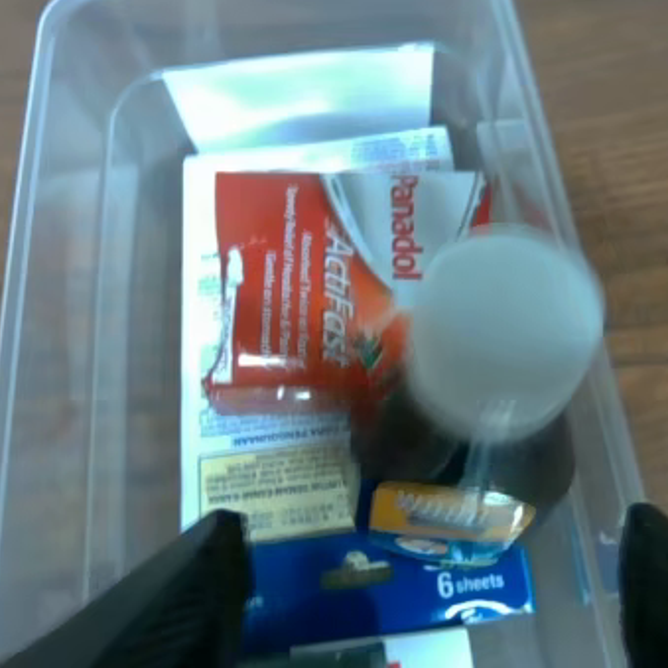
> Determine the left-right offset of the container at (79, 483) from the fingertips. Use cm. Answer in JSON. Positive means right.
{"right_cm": -8.2}
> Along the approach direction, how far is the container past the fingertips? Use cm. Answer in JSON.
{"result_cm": 5.0}
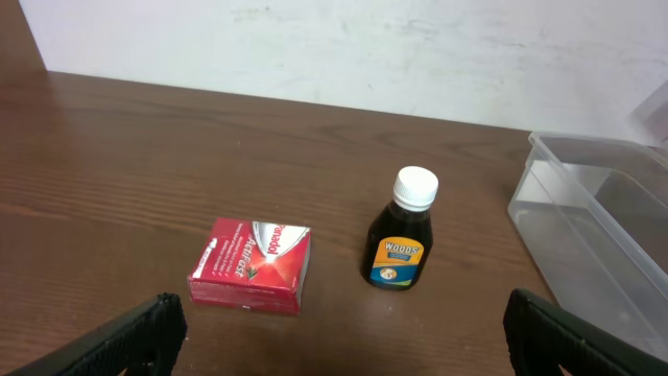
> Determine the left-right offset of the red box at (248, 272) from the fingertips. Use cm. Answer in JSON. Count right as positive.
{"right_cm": -6.7}
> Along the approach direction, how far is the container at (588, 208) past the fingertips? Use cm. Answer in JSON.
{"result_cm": 17.1}
